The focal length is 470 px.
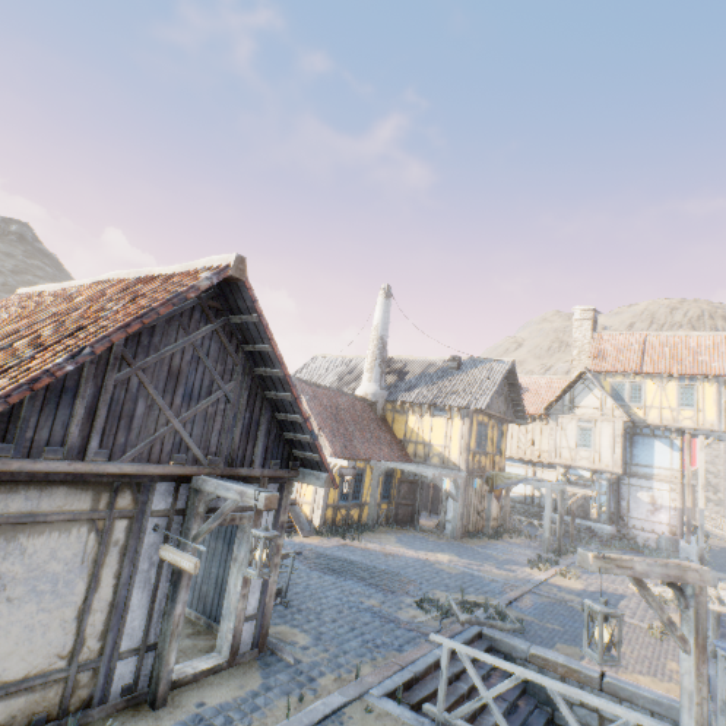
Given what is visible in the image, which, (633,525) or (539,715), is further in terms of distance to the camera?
(633,525)

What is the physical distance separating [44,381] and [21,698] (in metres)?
3.69

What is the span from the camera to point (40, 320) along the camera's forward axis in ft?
22.4

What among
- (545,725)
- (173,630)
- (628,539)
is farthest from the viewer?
(628,539)

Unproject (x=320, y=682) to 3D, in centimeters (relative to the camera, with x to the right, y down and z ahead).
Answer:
(-69, 505, 772)

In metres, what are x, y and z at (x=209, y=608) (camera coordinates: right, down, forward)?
(-2.91, 4.60, 9.00)

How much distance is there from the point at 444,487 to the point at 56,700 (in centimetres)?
1517

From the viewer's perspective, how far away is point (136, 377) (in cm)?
591

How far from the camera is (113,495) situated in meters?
5.97

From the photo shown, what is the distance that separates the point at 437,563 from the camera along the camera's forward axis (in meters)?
16.8

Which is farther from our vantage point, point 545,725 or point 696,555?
point 696,555

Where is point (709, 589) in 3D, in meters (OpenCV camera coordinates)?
(12.71, 8.29, 18.28)

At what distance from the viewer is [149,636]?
21.5 feet

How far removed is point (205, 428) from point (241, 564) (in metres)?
2.61

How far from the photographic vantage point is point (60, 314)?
6.72m

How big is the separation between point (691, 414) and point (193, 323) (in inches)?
1151

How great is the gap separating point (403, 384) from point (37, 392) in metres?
21.2

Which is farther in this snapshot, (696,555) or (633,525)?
(633,525)

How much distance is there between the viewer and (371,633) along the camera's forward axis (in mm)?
9953

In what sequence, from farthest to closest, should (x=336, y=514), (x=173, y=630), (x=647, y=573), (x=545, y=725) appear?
(x=336, y=514)
(x=545, y=725)
(x=173, y=630)
(x=647, y=573)

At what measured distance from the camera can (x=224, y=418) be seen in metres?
7.10

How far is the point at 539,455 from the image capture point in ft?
105

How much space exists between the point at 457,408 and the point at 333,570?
1072 cm
